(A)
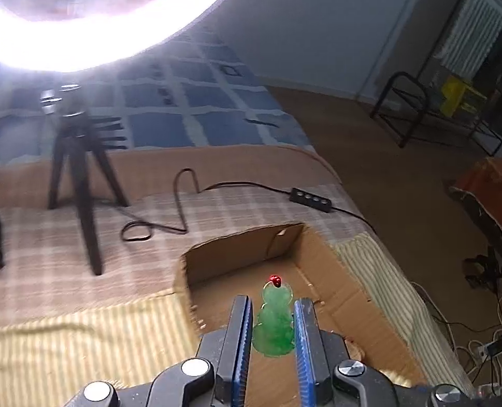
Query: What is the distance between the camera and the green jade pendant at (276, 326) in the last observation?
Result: 11.8 centimetres.
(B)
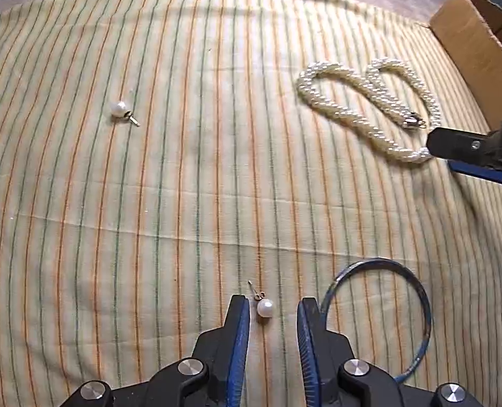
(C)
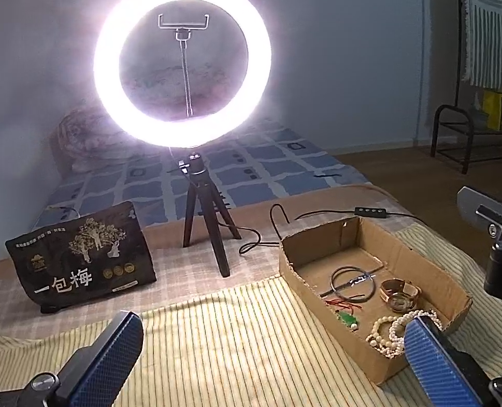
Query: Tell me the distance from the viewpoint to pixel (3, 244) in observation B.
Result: Somewhere near 12.1 centimetres.
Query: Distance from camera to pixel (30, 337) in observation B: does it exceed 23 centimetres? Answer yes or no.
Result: no
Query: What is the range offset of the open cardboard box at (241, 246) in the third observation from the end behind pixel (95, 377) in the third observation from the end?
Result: by 11.0 centimetres
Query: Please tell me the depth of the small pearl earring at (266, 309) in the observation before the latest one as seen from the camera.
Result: 13.8 centimetres from the camera.
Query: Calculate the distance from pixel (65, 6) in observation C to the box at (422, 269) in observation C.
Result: The distance is about 179.4 centimetres.
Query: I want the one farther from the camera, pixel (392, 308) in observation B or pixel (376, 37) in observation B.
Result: My answer is pixel (376, 37) in observation B.
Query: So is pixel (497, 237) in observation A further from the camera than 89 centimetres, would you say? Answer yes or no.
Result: yes
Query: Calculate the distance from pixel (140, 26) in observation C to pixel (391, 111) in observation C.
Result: Looks like 202.2 centimetres.
